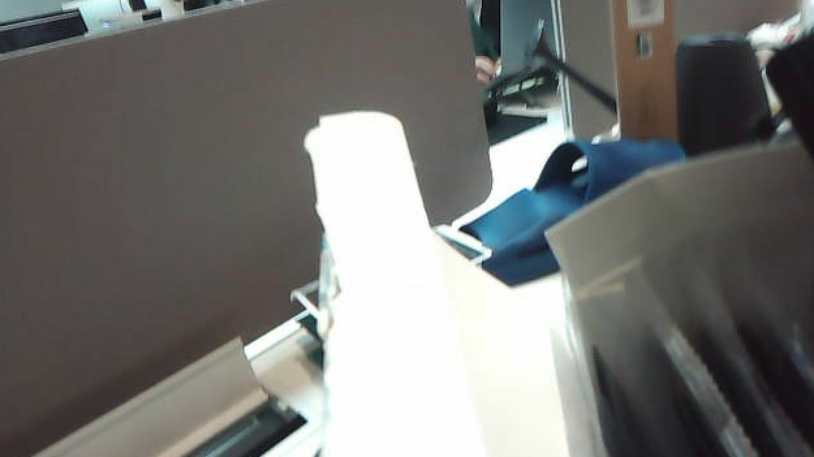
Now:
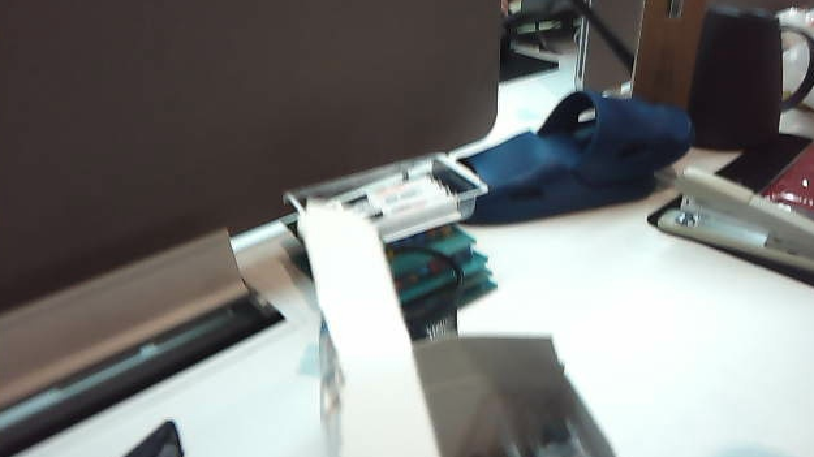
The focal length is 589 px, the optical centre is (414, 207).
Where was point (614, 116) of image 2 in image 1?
[605, 160]
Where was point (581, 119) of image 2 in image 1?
[574, 168]
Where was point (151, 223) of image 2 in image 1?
[164, 343]
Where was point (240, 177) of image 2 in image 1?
[246, 282]
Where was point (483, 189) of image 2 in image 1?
[487, 254]
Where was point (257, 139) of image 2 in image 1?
[258, 242]
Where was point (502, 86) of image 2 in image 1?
[493, 150]
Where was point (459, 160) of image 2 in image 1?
[460, 229]
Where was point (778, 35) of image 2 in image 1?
[752, 56]
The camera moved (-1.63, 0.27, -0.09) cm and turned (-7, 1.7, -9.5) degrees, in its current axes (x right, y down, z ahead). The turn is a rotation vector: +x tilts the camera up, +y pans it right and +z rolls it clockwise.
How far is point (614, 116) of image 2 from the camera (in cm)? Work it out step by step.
In image 1: (605, 160)
Lens distortion: small
With the camera's turn undone = (605, 160) rotated by (7, -1.7, 9.5) degrees = (600, 119)
Disparity in x = 600 - 614 = -14 px
Pixels from centre = 600 - 414 = 186 px
Depth = (focal length · move right - pixels from centre · move ahead) / disparity = (589 · (-1.63) - 186 · (-0.09)) / (-14) = (-960.07 - (-16.74)) / (-14) = -943.33 / (-14) = 67.4 cm
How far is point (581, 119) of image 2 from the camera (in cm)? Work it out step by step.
In image 1: (574, 168)
Lens distortion: small
With the camera's turn undone = (574, 168) rotated by (7, -1.7, 9.5) degrees = (568, 122)
Disparity in x = 568 - 581 = -13 px
Pixels from centre = 568 - 414 = 154 px
Depth = (focal length · move right - pixels from centre · move ahead) / disparity = (589 · (-1.63) - 154 · (-0.09)) / (-13) = (-960.07 - (-13.86)) / (-13) = -946.21 / (-13) = 72.8 cm
